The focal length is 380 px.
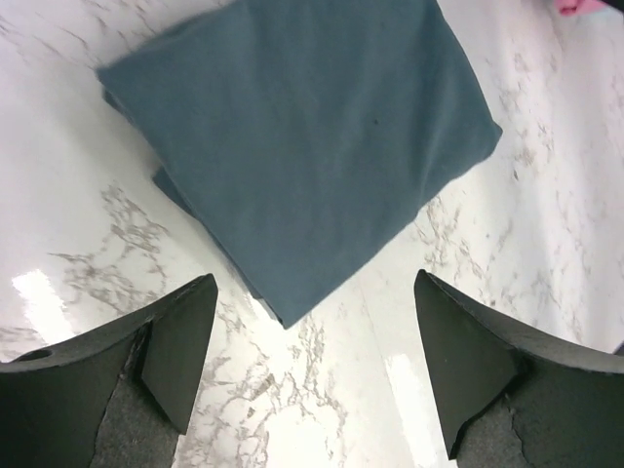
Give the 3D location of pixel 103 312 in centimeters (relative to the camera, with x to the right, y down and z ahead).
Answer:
(-13.7, 4.9, 24.2)

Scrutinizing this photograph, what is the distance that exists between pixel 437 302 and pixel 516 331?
35 mm

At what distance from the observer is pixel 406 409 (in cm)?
38.8

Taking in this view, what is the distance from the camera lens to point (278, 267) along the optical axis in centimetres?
26.7

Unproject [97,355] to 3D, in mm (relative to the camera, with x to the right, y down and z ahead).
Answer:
(-43, 24, 74)

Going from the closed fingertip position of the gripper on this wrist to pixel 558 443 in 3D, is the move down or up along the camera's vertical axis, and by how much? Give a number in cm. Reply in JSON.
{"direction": "down", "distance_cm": 1.6}

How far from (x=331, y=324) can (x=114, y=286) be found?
172mm

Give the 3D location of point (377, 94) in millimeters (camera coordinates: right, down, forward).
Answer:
(42, -99, 267)

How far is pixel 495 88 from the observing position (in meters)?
0.403

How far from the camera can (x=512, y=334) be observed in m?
0.087

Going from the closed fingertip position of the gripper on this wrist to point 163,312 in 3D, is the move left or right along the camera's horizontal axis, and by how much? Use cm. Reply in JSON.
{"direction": "left", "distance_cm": 4.0}

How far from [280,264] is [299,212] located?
0.128 ft

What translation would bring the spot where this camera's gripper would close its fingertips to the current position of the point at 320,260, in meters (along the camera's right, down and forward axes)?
(0.004, 0.000, 0.132)

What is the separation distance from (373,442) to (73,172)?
1.133ft

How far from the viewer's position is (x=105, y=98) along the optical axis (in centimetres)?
22.9

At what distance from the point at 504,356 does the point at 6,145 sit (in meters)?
0.259

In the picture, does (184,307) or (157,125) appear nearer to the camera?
(184,307)

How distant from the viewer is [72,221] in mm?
228

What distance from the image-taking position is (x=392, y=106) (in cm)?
27.2

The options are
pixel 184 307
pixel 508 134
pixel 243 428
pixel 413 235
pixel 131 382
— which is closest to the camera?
pixel 131 382

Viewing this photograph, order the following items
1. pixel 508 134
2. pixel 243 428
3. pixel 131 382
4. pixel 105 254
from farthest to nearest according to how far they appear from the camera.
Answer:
pixel 508 134, pixel 243 428, pixel 105 254, pixel 131 382

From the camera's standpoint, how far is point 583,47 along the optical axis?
0.476m

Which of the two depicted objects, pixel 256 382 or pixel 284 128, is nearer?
pixel 284 128

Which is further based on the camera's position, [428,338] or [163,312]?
[428,338]

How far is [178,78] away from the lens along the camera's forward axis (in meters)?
0.203

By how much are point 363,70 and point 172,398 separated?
9.11 inches

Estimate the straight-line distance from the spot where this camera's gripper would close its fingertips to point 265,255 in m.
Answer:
0.115
